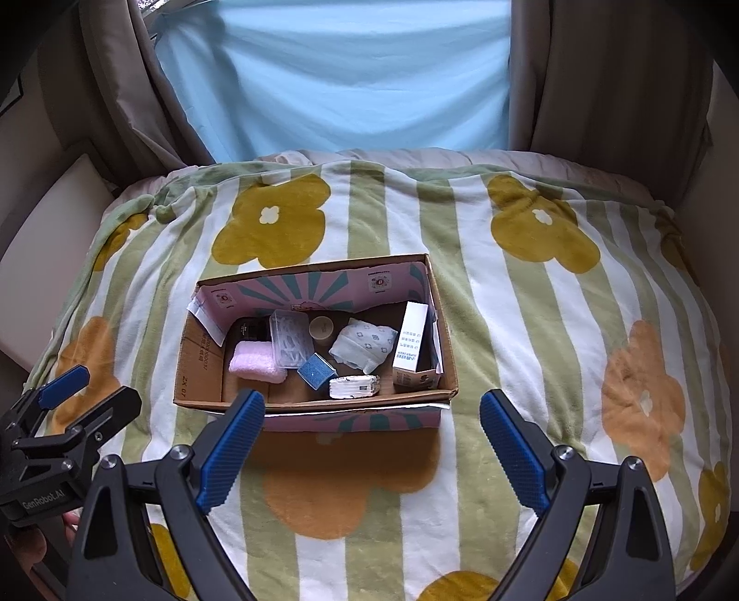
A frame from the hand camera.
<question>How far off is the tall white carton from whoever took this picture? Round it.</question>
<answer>31 cm</answer>
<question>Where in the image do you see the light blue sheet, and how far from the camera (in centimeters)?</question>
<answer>(342,88), 65 cm</answer>
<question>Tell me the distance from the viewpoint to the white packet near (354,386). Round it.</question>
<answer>29 cm</answer>
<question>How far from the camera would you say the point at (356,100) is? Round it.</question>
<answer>69 cm</answer>
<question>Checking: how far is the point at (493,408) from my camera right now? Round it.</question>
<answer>10 cm</answer>
